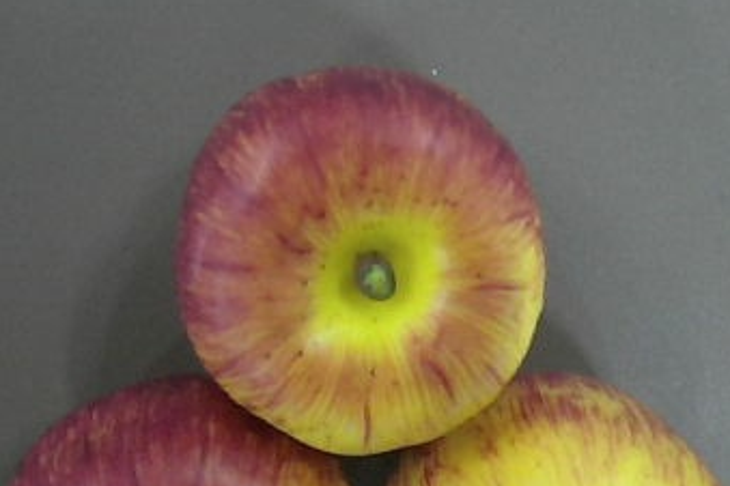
Input: What's the camera's distance to the small round red-yellow top apple at x=360, y=252? I need it in cm.
Output: 17.3
Input: Planning a pinch grasp on the small round red-yellow top apple at x=360, y=252: how wide is it? I need it in cm.
Output: 6.4
